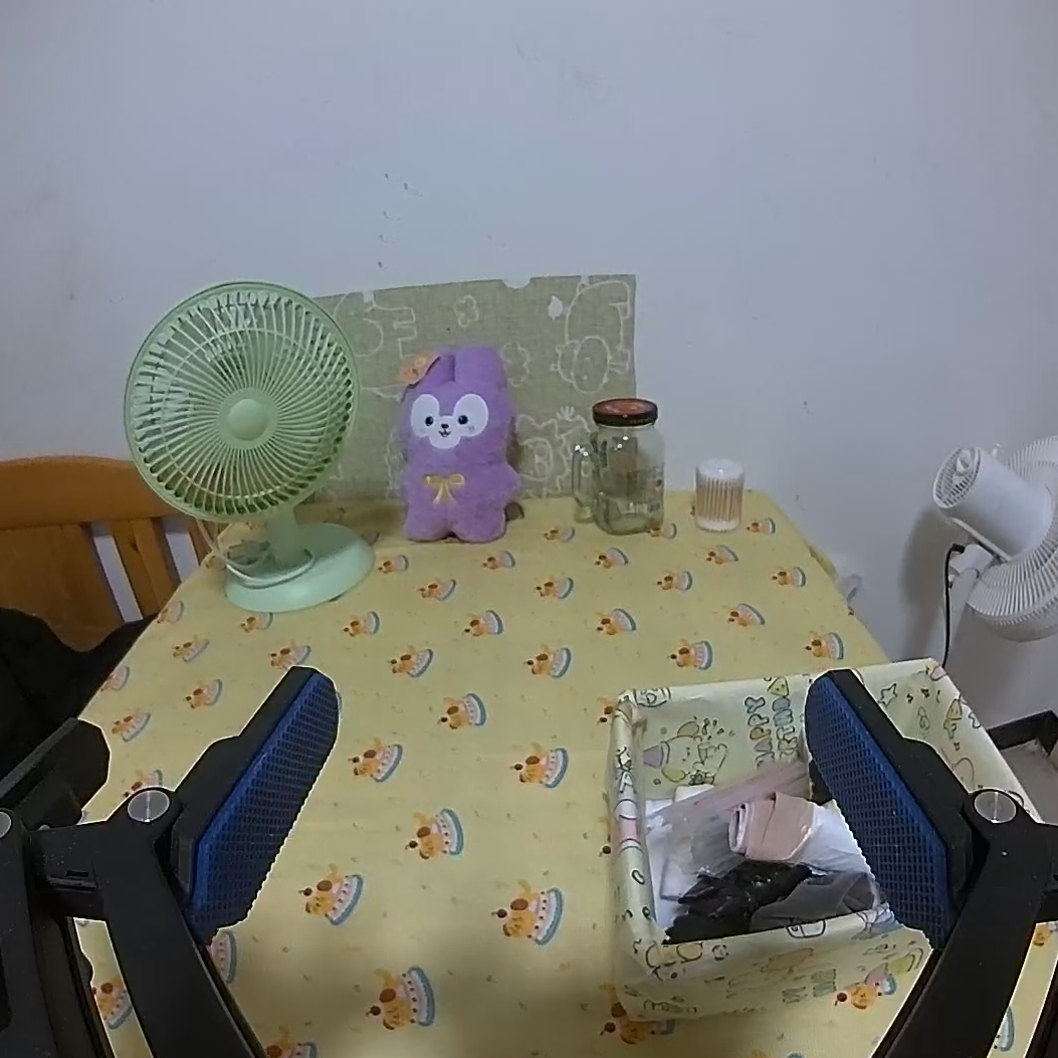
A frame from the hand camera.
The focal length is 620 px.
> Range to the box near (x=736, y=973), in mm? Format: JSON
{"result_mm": 180}
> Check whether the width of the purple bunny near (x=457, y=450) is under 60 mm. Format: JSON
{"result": false}
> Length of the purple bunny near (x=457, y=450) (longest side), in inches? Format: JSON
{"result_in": 8.7}
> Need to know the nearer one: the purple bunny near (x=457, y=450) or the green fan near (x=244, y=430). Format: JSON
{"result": "green fan"}
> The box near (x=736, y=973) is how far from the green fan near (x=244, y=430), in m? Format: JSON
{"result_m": 0.491}
